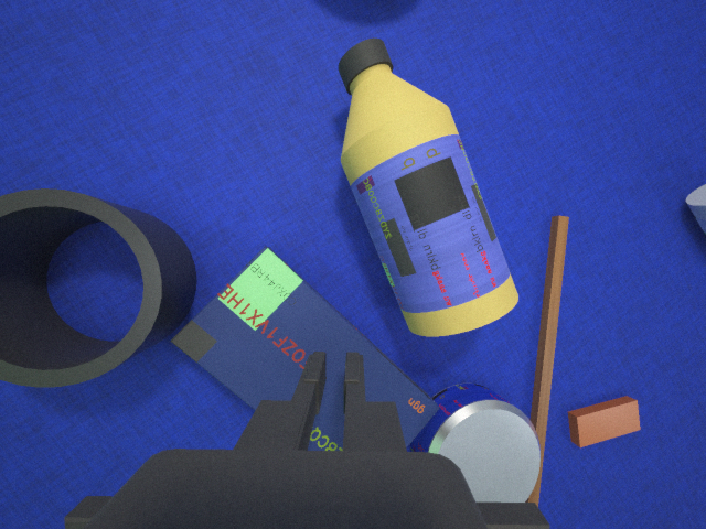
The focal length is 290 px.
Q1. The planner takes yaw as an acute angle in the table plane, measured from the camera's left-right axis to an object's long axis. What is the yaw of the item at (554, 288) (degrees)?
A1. 84 degrees

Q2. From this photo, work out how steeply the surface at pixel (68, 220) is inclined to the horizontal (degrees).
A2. 90 degrees

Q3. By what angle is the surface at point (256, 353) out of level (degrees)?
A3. 0 degrees

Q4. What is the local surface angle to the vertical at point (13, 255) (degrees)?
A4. 0 degrees

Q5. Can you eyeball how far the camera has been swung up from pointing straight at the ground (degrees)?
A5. 10 degrees

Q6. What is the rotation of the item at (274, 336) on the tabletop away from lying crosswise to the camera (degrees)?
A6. 44 degrees

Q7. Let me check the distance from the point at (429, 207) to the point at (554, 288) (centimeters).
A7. 15 centimeters

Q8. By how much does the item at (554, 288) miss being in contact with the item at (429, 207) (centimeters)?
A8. 7 centimeters

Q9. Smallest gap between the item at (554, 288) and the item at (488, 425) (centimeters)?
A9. 2 centimeters

